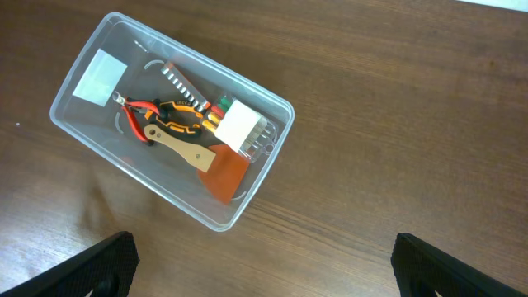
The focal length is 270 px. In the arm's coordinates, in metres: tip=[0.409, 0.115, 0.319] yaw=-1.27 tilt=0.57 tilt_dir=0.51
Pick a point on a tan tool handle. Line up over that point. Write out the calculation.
Tan tool handle: pixel (196, 155)
Going straight down, the gripper lands at: (289, 196)
Error right in the image ≈ -0.147 m
Error up in the image ≈ 0.064 m
Image right, in the arm's axes = (cos(yaw), sin(yaw)) = (cos(-1.27), sin(-1.27)) = (0.296, -0.955)
Image up, in the arm's axes = (-sin(yaw), cos(yaw)) = (0.955, 0.296)
Move = error right × image right + error up × image up = -0.147 × (0.296, -0.955) + 0.064 × (0.955, 0.296) = (0.018, 0.159) m
New position = tip + move = (0.409, 0.115) + (0.018, 0.159) = (0.427, 0.274) m
Length of the move = √(0.018² + 0.159²) = 0.160 m
Already lined up (within 0.02 m)? 0.160 ≥ 0.02, so no
